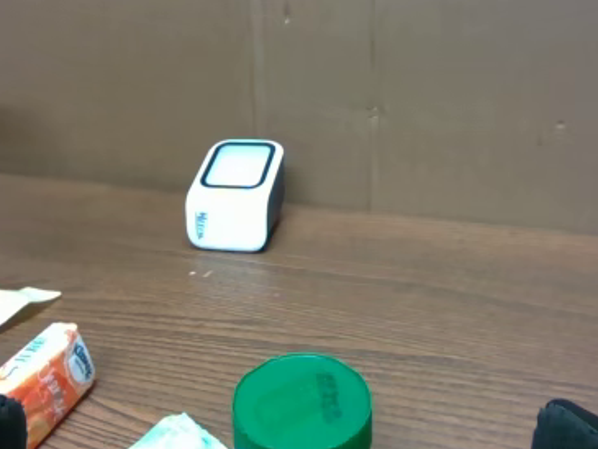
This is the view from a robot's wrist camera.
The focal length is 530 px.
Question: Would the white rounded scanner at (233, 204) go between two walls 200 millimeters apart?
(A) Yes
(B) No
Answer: A

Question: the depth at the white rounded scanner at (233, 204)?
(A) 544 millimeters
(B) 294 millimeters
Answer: A

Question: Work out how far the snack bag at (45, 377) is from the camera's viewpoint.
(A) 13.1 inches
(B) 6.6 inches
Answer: A

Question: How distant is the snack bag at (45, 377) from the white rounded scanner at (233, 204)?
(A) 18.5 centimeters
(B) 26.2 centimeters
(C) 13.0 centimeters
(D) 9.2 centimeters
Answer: B

